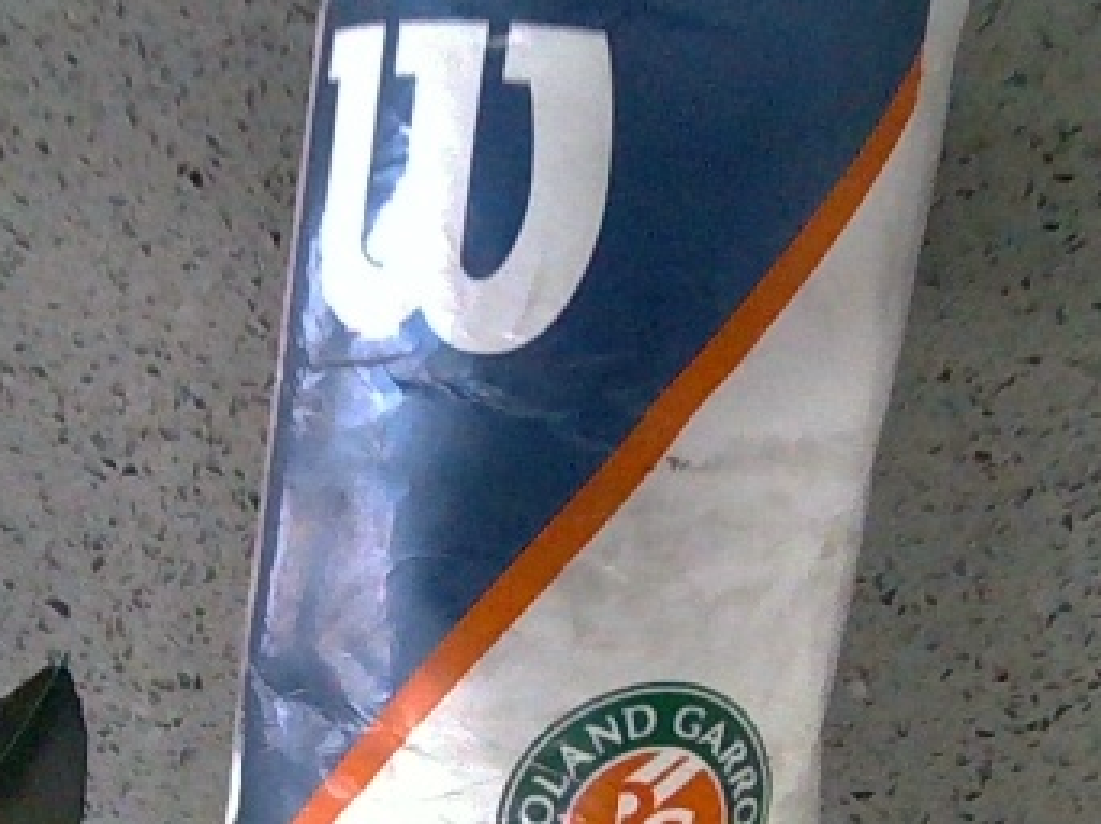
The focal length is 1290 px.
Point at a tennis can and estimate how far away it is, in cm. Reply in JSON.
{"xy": [629, 88], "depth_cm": 11.1}
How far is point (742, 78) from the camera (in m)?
0.112
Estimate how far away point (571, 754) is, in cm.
12.0
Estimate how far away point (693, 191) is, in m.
0.113
